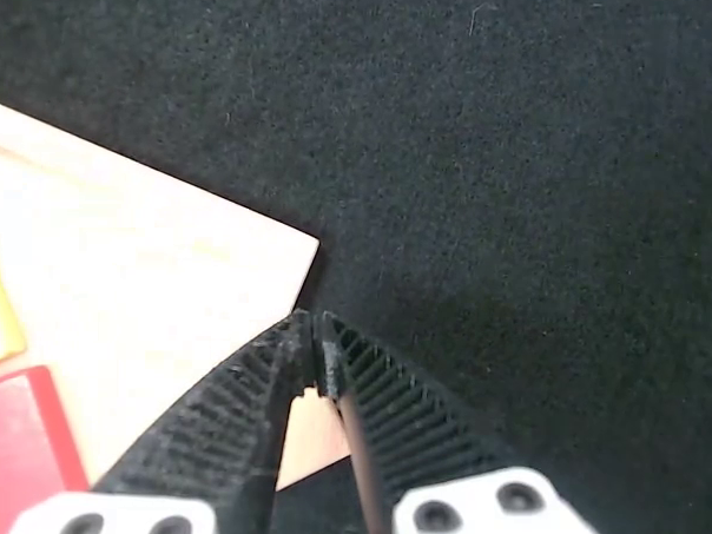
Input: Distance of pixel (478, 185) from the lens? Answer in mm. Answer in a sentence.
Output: The camera sees pixel (478, 185) at a depth of 156 millimeters.
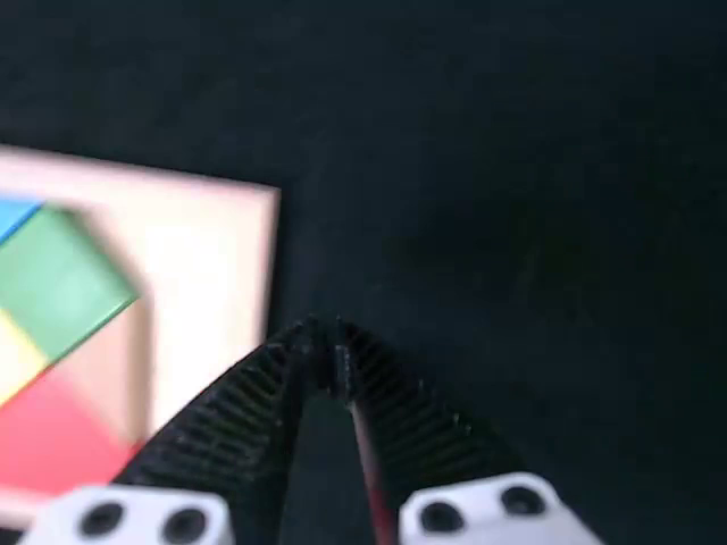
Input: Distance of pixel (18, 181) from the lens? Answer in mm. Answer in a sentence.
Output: The camera sees pixel (18, 181) at a depth of 146 millimeters.
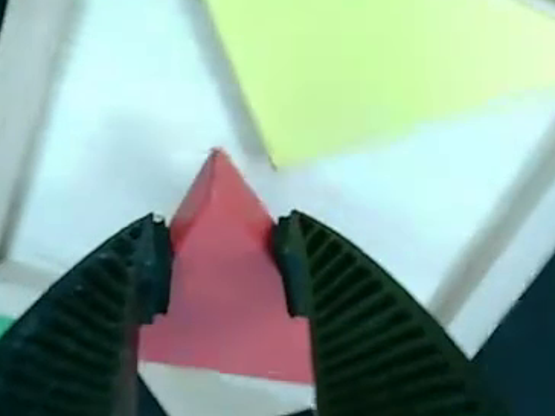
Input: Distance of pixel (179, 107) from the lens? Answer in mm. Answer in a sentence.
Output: The camera sees pixel (179, 107) at a depth of 143 millimeters.
